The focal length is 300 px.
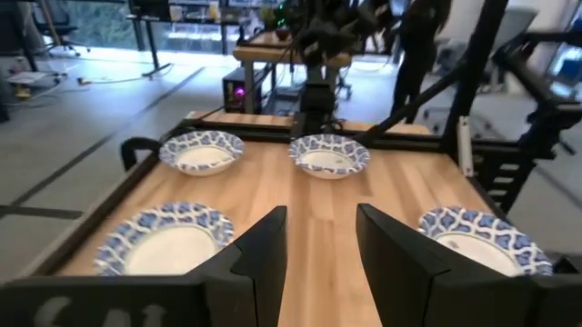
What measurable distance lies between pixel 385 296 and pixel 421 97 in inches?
28.59

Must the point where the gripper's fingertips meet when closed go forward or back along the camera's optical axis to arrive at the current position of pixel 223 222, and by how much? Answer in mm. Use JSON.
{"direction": "forward", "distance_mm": 357}

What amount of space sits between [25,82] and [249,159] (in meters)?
4.67

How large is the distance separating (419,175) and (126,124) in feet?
10.19

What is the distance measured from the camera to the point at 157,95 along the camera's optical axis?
3.77 metres

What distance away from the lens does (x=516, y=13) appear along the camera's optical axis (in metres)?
2.70

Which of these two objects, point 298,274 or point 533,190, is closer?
point 298,274

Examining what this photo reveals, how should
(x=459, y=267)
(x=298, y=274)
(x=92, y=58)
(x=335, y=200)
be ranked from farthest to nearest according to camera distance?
(x=92, y=58)
(x=335, y=200)
(x=298, y=274)
(x=459, y=267)

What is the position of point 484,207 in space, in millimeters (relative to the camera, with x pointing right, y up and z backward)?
(386, -83, -593)

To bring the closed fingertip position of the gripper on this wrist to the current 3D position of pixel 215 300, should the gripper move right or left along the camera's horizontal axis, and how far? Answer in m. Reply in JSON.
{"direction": "left", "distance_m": 0.020}

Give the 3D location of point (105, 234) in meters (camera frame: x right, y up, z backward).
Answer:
(-0.312, -0.113, -0.485)

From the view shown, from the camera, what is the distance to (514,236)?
46.8 cm

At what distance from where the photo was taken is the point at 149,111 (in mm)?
3330

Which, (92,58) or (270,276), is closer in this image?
(270,276)

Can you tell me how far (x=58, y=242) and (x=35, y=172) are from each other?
7.918 ft

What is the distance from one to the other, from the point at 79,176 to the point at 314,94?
223.9cm

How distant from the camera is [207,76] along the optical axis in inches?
180.33

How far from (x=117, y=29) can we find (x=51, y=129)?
289.4 cm

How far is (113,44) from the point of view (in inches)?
199.75

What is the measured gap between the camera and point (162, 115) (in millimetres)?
3241

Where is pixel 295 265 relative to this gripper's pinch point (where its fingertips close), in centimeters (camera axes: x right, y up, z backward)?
(-0.8, -13.2, -34.0)

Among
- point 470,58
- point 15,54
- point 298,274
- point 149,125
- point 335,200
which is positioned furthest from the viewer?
point 15,54

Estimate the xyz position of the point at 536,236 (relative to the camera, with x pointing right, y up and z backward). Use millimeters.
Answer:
(1481, -429, -1783)

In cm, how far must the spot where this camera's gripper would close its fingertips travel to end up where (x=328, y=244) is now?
40.0

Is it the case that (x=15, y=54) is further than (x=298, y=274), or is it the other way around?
(x=15, y=54)

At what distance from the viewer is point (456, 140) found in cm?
75.6

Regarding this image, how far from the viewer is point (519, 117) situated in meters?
3.45
